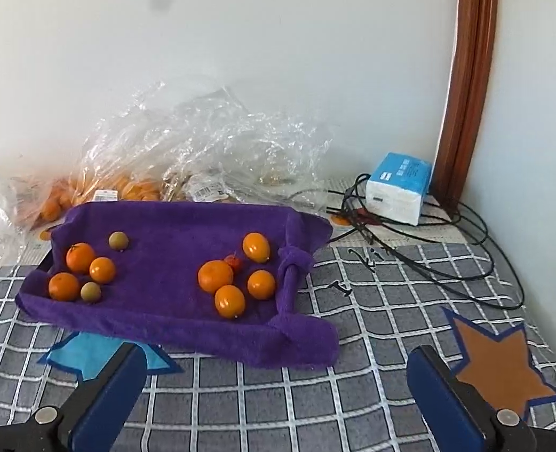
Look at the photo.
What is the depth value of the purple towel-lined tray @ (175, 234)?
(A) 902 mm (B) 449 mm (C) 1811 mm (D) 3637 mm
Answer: B
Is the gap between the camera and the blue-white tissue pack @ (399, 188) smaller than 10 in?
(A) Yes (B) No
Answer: B
